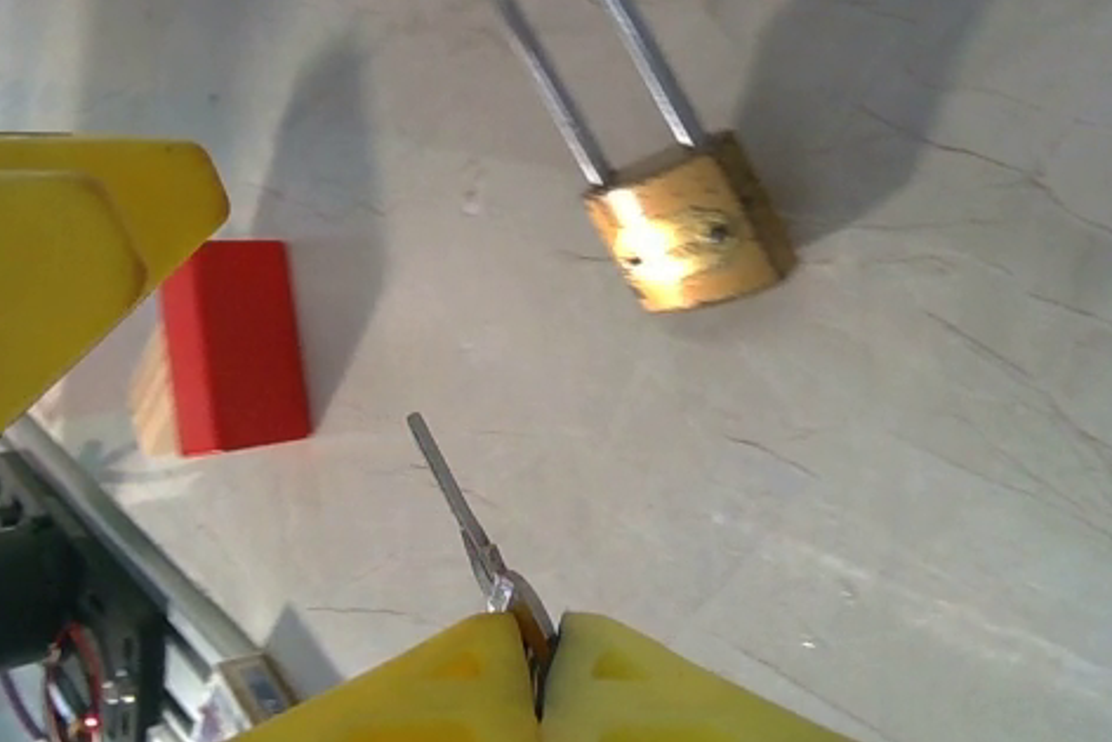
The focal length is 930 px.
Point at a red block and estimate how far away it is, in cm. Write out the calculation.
Location: (227, 305)
Opposite edges: (168, 353), (298, 335)
Size in the image = sqrt((298 - 168)**2 + (353 - 335)**2) = 131 px
Real size ~ 3.8 cm
Distance from the camera = focal length * real size / size in the image = 930 * 3.8 / 131 = 27.0 cm
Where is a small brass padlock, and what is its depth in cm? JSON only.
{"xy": [686, 222], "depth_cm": 15.0}
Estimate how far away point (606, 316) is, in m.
0.189
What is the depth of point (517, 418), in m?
0.210
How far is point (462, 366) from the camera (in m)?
0.222
